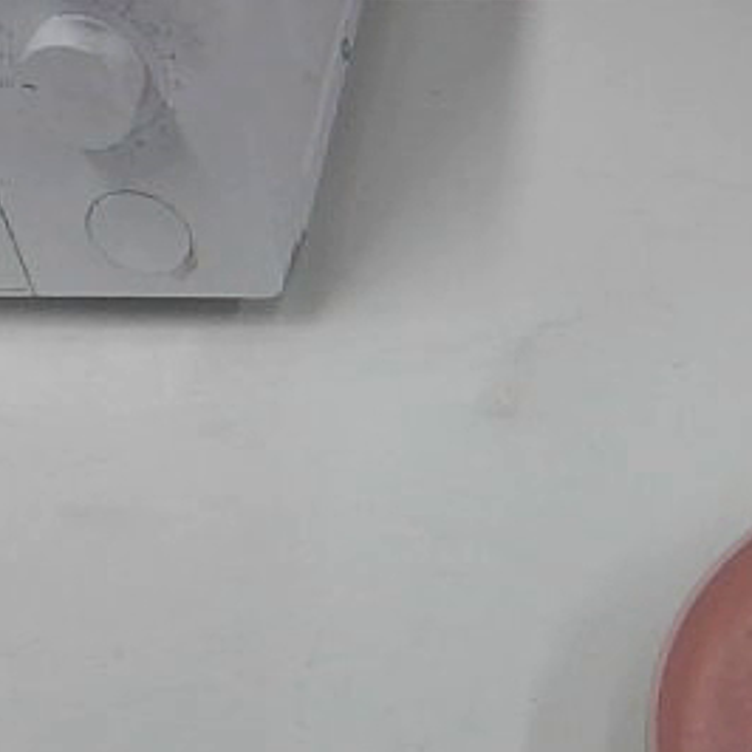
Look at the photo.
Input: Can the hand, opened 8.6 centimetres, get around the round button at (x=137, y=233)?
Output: Yes
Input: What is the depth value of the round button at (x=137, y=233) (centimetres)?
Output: The round button at (x=137, y=233) sits about 49.7 centimetres away.
